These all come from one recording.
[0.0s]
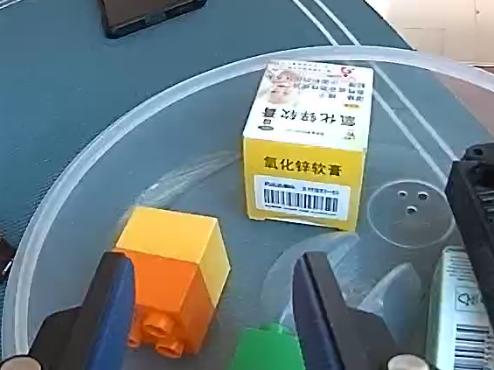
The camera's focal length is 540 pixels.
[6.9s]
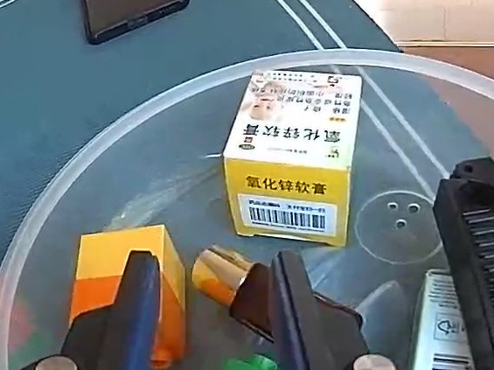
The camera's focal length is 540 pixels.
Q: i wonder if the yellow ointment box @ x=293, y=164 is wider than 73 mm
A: No.
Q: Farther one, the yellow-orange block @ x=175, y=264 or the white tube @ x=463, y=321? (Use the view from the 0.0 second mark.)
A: The yellow-orange block.
